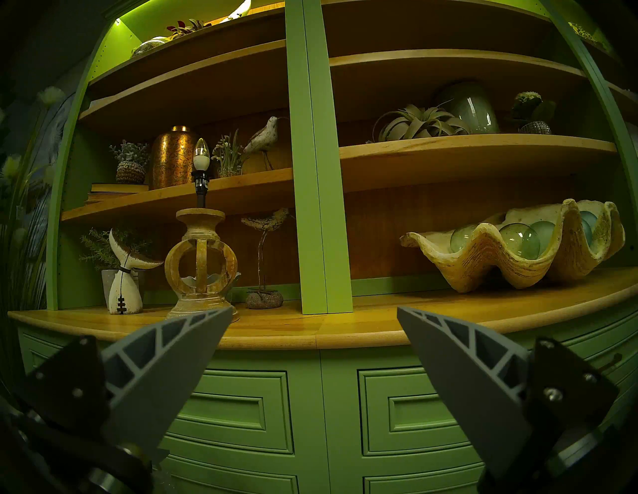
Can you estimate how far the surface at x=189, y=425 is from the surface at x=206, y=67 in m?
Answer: 0.840
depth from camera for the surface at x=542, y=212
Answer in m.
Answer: 0.572
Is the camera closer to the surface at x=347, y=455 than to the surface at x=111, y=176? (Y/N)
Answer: Y
